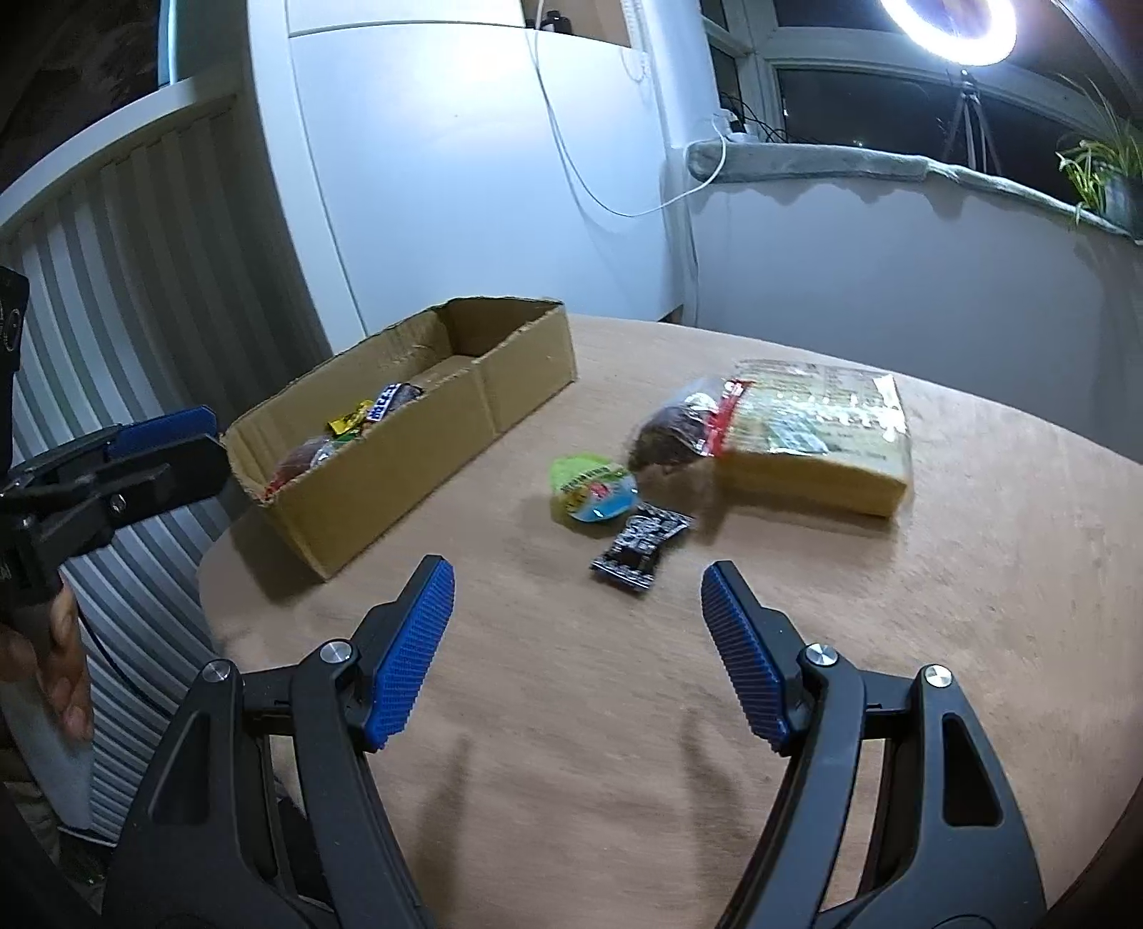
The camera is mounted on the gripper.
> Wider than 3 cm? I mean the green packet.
Yep.
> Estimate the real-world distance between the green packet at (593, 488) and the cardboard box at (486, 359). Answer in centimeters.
11 cm.
